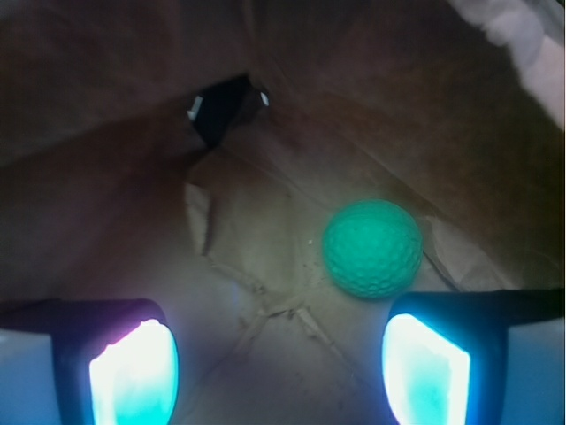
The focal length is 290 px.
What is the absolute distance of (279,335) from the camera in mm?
131

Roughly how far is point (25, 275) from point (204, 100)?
112 mm

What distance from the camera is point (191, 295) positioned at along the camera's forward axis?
137 mm

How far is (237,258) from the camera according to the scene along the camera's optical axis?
0.466 feet

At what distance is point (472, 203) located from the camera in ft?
0.38

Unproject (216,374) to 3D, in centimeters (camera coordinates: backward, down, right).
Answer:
(-12.4, 6.9, -2.3)

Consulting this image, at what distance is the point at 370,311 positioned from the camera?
0.13 meters

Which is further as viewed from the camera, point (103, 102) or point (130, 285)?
point (130, 285)

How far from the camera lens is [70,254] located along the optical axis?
12.6 centimetres

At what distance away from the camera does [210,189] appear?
0.15 m

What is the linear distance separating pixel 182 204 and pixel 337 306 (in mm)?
91

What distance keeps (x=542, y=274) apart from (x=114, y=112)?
0.17m

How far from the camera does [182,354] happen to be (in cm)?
12.7

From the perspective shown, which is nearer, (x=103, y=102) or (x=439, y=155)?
(x=103, y=102)

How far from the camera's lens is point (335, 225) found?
0.12 meters

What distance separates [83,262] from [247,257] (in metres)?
0.08

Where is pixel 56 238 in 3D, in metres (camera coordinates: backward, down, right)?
(-0.121, 0.009, -0.092)

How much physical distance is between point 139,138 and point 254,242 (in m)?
0.07

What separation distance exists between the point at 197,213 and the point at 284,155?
5.3 centimetres

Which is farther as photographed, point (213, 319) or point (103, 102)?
point (213, 319)

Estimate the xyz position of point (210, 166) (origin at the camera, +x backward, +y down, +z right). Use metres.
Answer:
(-0.153, -0.026, -0.030)
